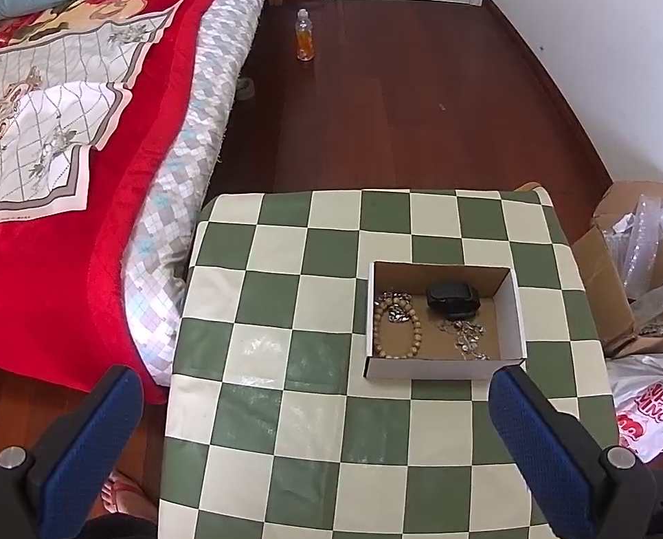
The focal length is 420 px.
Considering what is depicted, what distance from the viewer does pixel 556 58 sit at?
1347 mm

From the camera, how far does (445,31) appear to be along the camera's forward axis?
1741 mm

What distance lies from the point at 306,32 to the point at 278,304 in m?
1.37

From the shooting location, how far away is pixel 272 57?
1601mm

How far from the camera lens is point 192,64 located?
31.10 inches

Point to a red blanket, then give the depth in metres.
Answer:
[7, 282], 0.486 metres

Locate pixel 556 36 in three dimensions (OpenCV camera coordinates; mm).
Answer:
(908, -903, 1314)

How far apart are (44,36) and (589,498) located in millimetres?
1603

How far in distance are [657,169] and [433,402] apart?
3.216 ft

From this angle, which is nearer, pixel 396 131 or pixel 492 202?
pixel 492 202

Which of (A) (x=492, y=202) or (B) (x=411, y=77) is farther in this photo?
(B) (x=411, y=77)

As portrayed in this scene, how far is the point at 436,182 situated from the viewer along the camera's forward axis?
3.954 feet

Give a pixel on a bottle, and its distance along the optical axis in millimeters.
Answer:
(304, 36), 1489 millimeters

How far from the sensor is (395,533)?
37.7cm

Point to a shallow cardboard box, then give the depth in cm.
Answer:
(445, 368), 43.2 cm

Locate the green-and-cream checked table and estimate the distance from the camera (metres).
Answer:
(311, 466), 0.419 metres

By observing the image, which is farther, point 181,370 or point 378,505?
point 181,370

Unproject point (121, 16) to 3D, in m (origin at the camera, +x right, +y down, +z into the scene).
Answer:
(-0.630, -0.757, 0.986)

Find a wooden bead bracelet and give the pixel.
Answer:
(397, 332)

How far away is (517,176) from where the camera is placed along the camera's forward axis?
48.18 inches

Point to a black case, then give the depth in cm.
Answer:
(452, 299), 47.7 cm

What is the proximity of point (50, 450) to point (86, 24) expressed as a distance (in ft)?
4.65

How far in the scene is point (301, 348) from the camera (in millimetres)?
492
